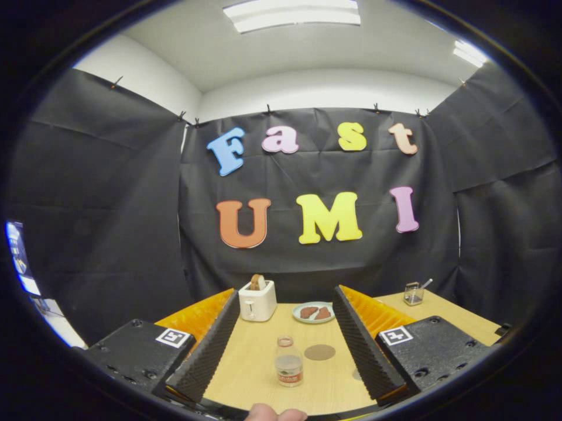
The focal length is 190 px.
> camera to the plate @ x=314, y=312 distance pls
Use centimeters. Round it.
~71 cm
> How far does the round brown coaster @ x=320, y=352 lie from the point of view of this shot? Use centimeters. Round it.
~42 cm
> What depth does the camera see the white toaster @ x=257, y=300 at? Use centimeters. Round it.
~68 cm
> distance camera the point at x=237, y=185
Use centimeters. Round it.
~114 cm
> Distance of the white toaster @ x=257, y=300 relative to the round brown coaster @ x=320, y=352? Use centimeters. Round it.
~35 cm
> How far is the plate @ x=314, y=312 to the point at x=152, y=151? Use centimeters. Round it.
~136 cm
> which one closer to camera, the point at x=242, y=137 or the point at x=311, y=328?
The point at x=311, y=328
